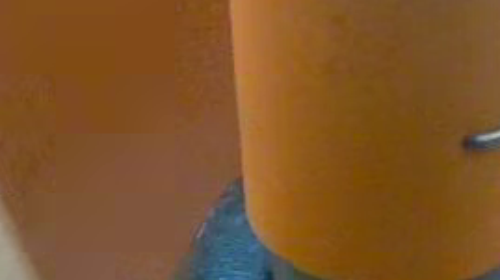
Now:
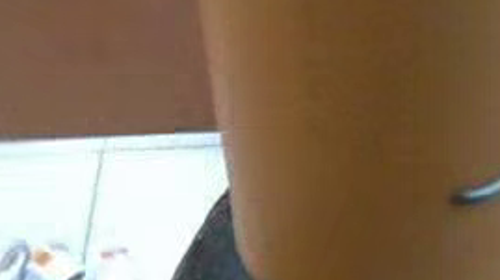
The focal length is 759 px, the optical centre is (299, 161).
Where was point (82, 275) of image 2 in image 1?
out of view
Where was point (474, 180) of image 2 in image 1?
moved
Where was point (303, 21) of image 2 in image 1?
moved
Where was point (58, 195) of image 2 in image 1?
out of view
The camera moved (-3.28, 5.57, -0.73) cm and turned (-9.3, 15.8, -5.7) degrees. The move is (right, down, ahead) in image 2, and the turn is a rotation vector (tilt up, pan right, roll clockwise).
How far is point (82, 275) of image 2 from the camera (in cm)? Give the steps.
In image 1: out of view, so can't triangulate
Depth by eye ≈ 102.4 cm
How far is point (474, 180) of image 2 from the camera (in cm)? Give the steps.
In image 1: it moved, so can't triangulate
Depth by eye ≈ 6.1 cm
